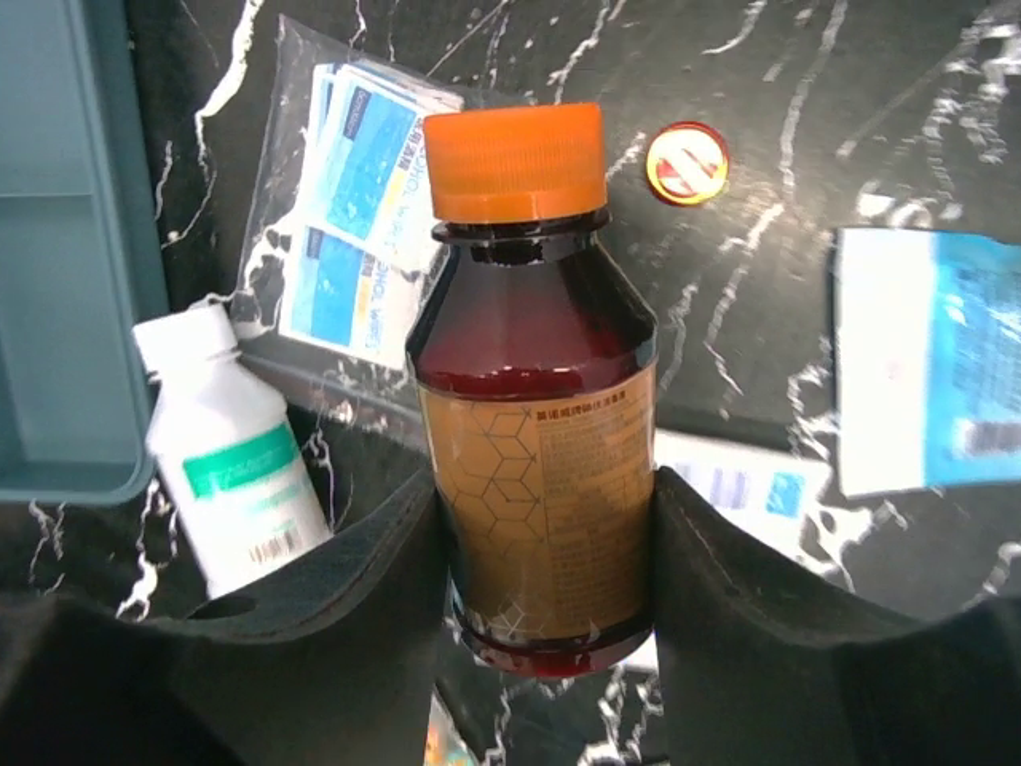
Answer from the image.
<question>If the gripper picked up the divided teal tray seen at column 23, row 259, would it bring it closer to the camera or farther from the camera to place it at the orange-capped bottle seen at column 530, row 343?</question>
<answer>closer</answer>
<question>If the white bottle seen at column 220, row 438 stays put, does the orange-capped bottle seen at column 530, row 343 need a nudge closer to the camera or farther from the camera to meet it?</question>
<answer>farther</answer>
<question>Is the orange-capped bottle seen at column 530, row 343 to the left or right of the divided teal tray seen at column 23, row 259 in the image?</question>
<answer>right</answer>
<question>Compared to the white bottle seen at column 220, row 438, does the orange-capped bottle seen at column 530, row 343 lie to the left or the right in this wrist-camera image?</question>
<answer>right</answer>
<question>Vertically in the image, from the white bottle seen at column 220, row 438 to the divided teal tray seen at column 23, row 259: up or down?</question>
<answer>up</answer>
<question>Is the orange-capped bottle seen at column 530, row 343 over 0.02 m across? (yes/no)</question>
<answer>yes</answer>
